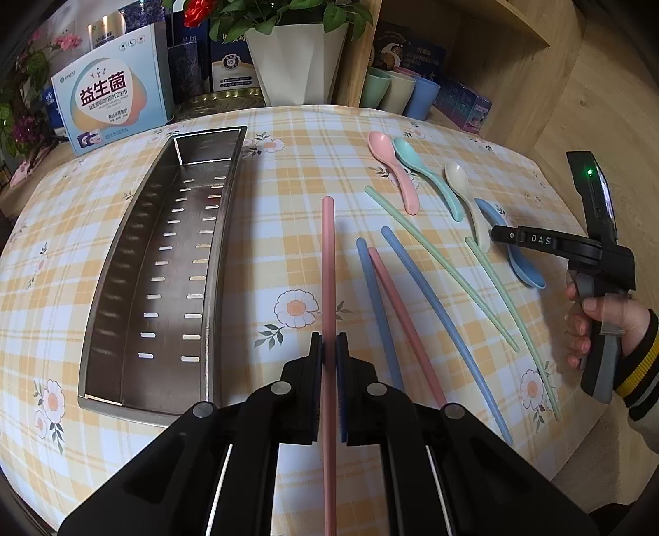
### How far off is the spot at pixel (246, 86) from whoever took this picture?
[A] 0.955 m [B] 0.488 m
B

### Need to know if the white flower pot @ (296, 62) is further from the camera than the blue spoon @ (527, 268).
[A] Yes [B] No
A

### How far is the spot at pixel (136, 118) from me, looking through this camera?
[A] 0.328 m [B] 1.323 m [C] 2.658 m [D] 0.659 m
A

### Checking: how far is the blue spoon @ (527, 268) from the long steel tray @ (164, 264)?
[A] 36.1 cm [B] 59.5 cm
A

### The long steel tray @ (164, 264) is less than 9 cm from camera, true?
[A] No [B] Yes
A

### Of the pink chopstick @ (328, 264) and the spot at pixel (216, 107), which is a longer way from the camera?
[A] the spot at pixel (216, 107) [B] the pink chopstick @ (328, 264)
A

